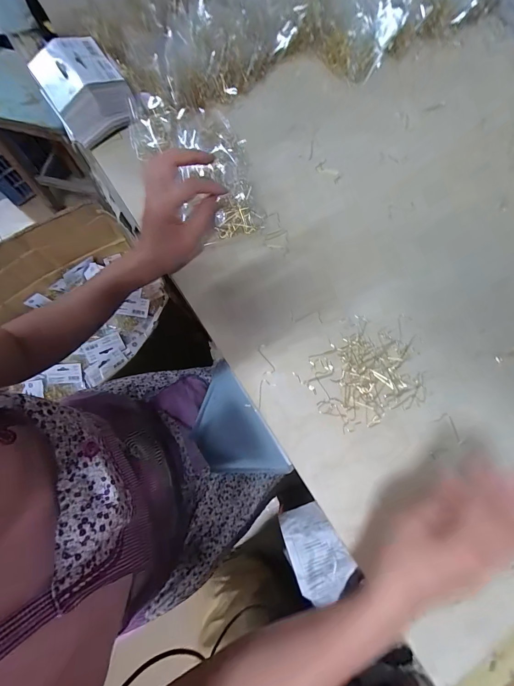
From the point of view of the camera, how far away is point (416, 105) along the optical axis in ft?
1.565

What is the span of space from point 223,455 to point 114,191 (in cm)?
41.5

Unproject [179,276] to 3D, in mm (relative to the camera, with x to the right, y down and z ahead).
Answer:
(-99, -84, 394)

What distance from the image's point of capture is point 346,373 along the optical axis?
362 millimetres

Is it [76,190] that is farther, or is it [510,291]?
[76,190]

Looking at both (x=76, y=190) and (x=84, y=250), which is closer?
(x=84, y=250)

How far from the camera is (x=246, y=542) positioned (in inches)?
36.62

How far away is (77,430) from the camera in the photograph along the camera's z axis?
0.918ft

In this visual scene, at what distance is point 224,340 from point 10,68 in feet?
3.378

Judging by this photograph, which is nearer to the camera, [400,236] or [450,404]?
[450,404]

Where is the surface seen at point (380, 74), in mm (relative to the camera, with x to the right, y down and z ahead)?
(194, -421, 488)

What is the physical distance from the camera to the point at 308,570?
0.537 meters

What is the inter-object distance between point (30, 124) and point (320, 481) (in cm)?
111.2

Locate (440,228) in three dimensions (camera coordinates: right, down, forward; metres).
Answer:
(0.252, -0.156, 0.426)

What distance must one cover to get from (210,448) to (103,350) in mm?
525

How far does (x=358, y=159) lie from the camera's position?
0.445m

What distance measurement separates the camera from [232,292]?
388mm

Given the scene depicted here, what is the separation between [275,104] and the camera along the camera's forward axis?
49.1cm

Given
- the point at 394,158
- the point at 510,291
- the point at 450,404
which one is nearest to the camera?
the point at 450,404

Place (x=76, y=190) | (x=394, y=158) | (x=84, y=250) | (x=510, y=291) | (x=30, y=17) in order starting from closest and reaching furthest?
(x=510, y=291)
(x=394, y=158)
(x=30, y=17)
(x=84, y=250)
(x=76, y=190)

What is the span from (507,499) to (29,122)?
122.7 cm

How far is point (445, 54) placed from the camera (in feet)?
1.673

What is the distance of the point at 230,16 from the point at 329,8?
15.7 centimetres
